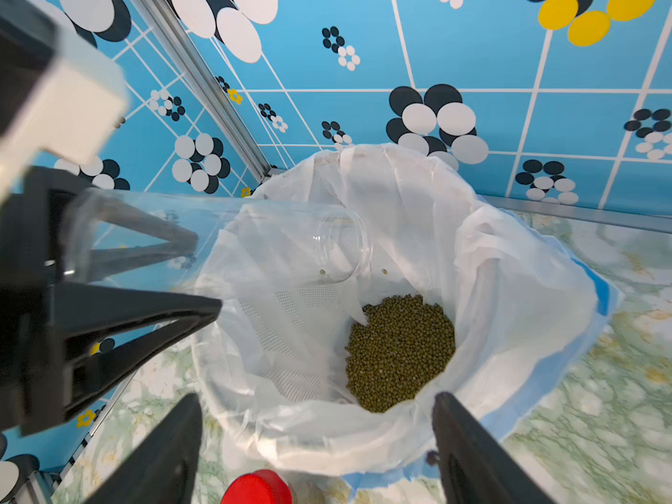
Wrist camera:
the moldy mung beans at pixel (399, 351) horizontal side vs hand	right
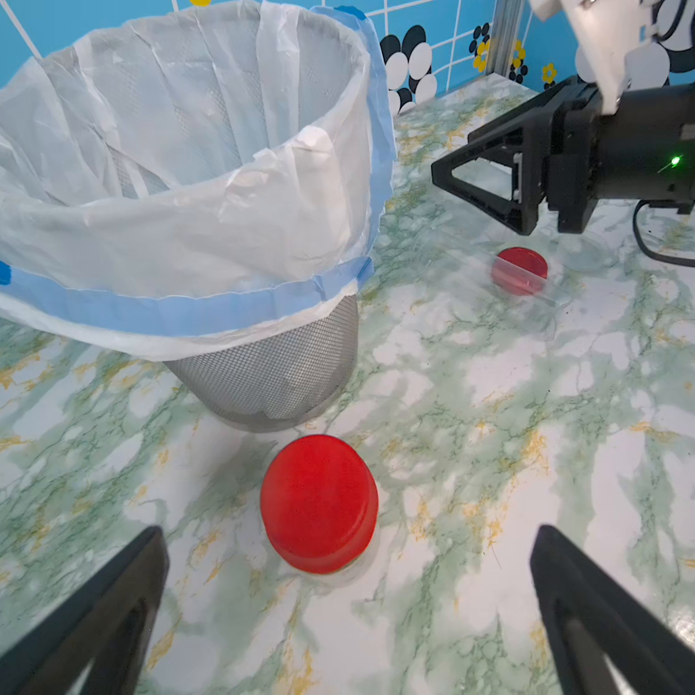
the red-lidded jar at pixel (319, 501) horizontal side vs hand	left
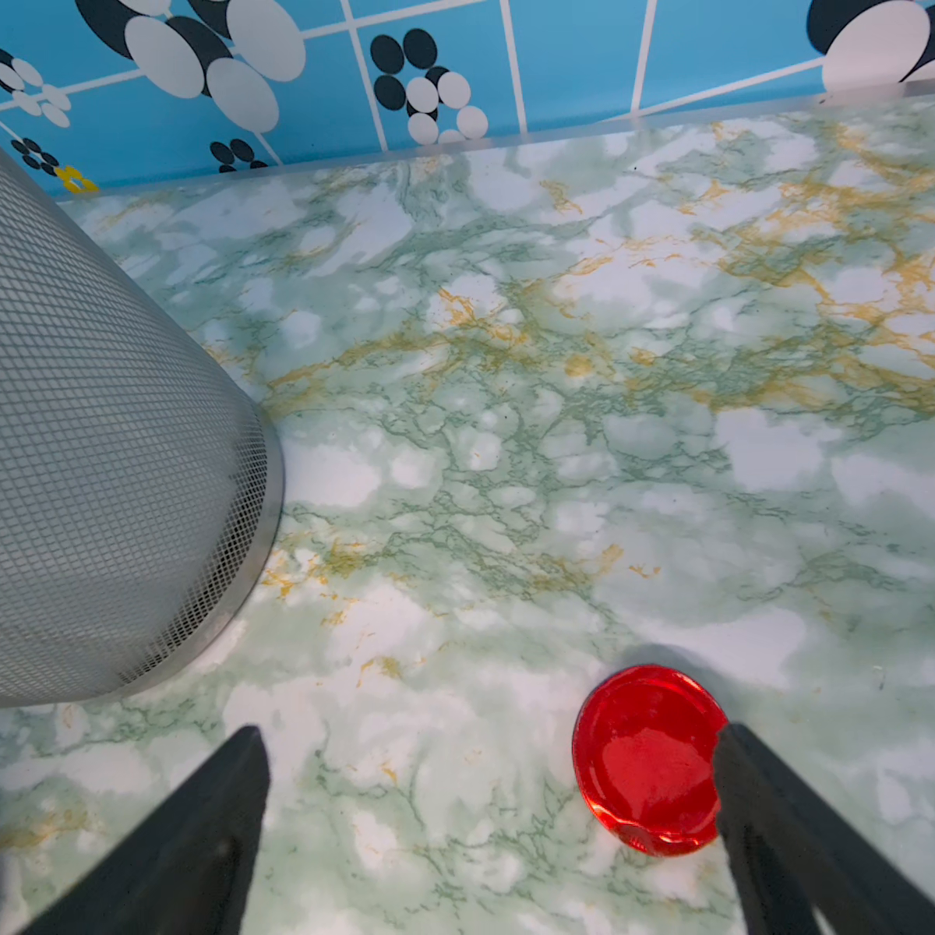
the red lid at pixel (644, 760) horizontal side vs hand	right
